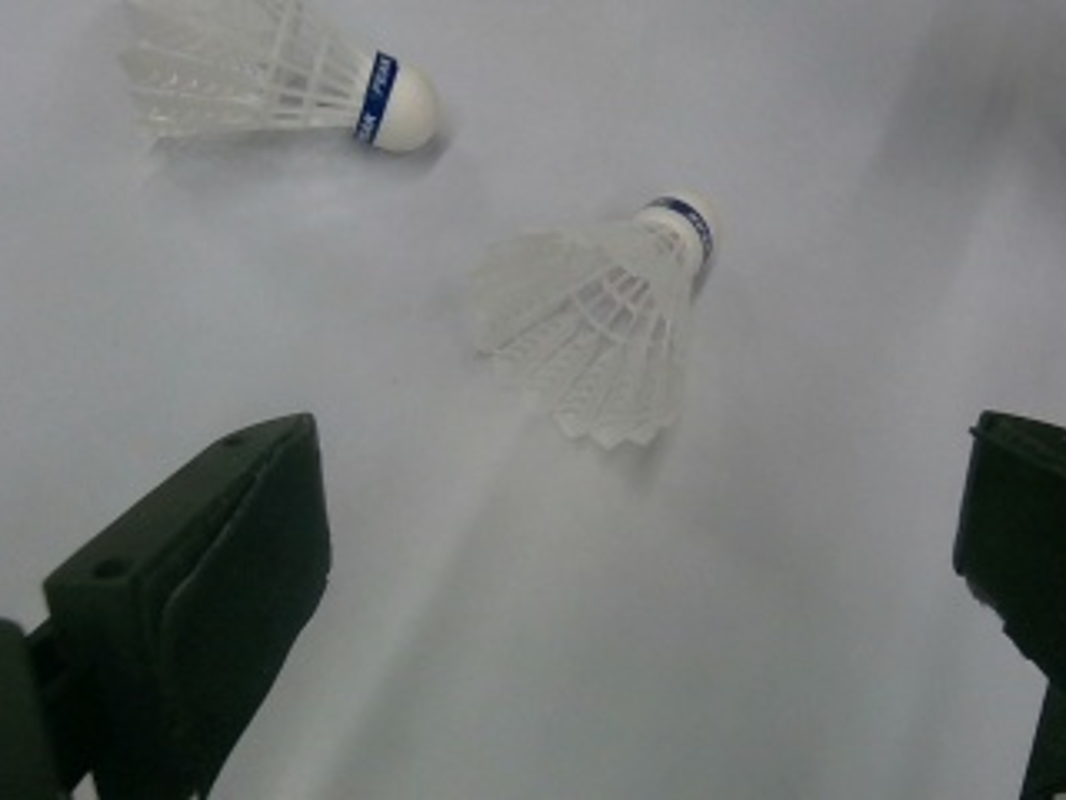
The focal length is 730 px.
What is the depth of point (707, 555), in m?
0.204
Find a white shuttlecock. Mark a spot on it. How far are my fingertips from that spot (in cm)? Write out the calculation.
Where the fingertips would meet: pixel (628, 448), depth ≈ 11.4 cm
White shuttlecock: pixel (241, 65), depth ≈ 18.7 cm
Ahead = object depth - fingertip depth = 18.7 - 11.4 = 7.3 cm
Right of the fingertips ≈ -9.4 cm
Down from the fingertips ≈ -9.5 cm
Total distance = √(ahead² + right² + down²) = √(7.3² + (-9.4)² + (-9.5)²) = 15.2 cm
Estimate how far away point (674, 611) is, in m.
0.197
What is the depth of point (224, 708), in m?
0.068
